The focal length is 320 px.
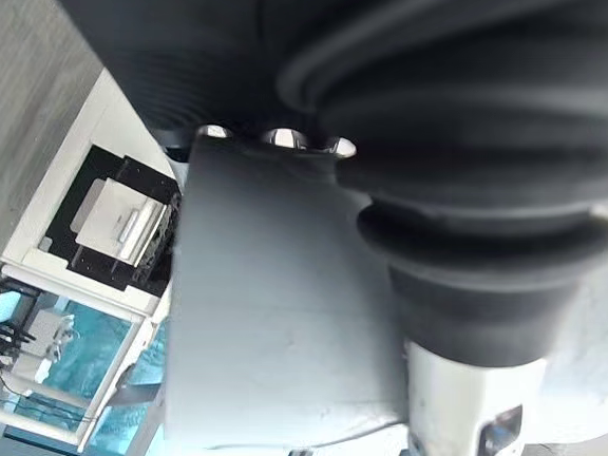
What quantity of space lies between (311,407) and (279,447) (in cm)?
1.7

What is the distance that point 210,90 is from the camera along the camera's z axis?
81mm

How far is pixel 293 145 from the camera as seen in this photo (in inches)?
3.85

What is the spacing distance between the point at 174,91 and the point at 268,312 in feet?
0.191

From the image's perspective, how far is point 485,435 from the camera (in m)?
0.066

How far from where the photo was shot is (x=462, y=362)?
0.205 ft

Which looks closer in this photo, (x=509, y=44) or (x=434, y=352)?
(x=509, y=44)

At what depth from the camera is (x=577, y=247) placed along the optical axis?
0.053 m

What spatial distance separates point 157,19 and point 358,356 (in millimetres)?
82

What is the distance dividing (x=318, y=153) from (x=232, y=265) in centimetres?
4.1

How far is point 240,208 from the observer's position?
0.269 feet

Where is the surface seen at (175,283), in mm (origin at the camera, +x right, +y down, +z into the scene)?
(-29, 13, 75)

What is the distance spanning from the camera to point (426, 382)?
6.9cm

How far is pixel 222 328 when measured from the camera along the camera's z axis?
0.241ft

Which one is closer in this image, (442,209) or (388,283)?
(442,209)

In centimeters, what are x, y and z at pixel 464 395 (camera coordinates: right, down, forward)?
(3.5, 3.6, 6.4)

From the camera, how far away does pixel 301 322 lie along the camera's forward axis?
75mm

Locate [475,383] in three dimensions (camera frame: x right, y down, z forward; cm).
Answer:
(3.6, 3.2, 6.3)

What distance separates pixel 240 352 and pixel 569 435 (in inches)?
4.26

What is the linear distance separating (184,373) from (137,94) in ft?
0.229

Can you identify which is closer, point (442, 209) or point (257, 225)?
point (442, 209)
